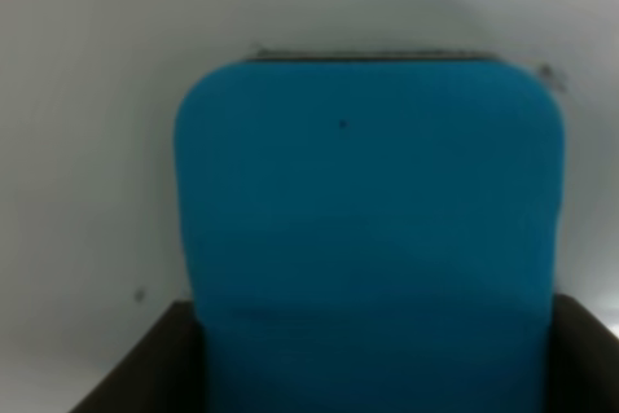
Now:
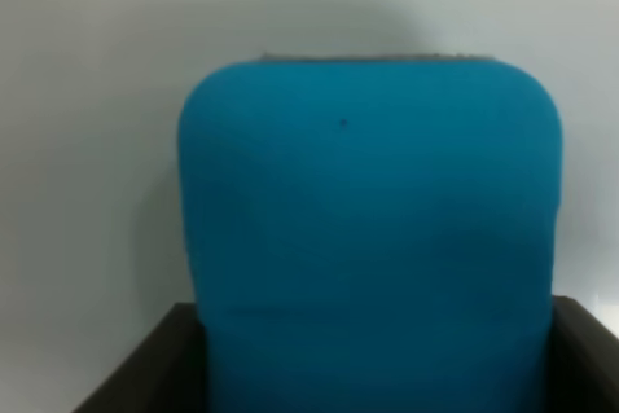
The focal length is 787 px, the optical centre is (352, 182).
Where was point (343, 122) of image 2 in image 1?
moved
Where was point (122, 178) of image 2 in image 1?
out of view
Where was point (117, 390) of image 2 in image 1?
on the gripper
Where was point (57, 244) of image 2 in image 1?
out of view
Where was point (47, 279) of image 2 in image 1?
out of view
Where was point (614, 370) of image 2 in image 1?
on the gripper
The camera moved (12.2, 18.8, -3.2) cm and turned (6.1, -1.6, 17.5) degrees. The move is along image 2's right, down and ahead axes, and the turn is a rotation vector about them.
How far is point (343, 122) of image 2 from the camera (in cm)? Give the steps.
Match in image 1: it moved, so can't triangulate
Depth ≈ 10.9 cm
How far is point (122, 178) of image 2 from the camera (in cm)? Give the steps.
Match in image 1: out of view, so can't triangulate
Depth ≈ 15.2 cm
